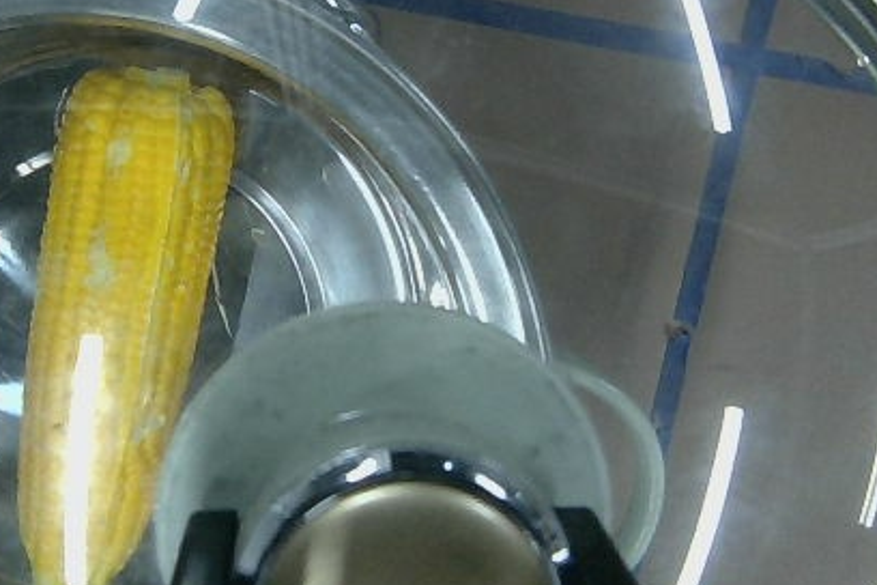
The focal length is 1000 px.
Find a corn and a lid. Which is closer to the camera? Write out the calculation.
Corn: pixel (121, 351), depth ≈ 28.5 cm
Lid: pixel (785, 330), depth ≈ 39.0 cm
Compare the depths: 28.5 < 39.0
Answer: corn
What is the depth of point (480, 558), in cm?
12.4
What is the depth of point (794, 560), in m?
0.403
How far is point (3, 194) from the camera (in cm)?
29.8
